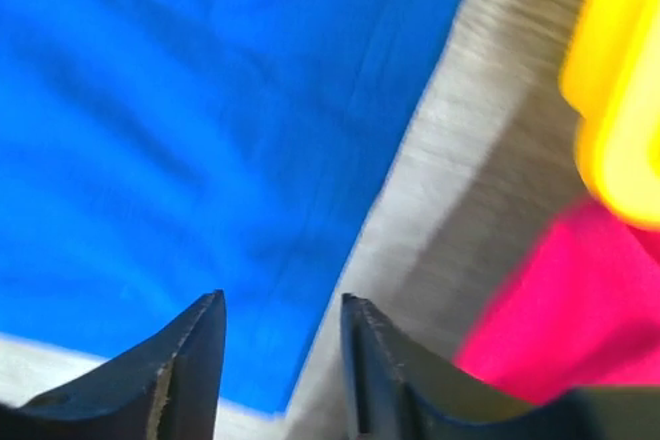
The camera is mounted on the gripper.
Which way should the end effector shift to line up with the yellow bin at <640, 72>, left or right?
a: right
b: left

a

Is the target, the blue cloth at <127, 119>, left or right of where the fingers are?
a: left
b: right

a

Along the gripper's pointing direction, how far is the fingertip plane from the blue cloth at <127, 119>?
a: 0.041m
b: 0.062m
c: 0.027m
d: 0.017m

b

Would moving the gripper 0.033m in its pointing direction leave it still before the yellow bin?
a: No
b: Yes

a

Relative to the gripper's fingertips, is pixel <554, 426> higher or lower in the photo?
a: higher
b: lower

b

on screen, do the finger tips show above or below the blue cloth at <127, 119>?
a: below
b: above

a

